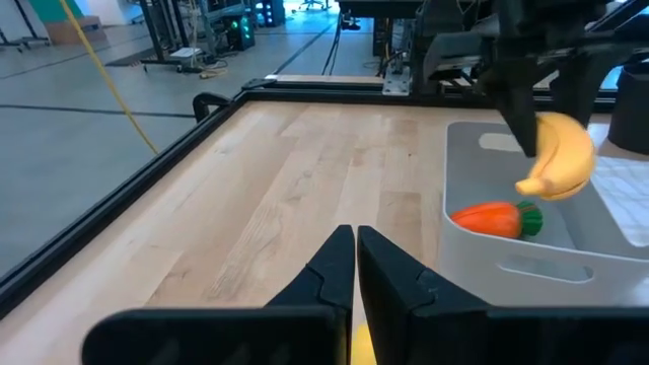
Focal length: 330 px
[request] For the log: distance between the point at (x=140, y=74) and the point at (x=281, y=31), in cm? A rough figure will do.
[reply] 240 cm
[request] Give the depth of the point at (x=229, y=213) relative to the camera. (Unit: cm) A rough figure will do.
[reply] I'd estimate 38 cm.
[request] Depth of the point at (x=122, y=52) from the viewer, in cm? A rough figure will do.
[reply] It's roughly 419 cm from the lens.
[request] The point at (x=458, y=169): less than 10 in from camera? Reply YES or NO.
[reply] NO
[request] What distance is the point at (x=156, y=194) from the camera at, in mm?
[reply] Around 421 mm.
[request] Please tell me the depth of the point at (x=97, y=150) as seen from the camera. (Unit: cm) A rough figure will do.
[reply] I'd say 224 cm.
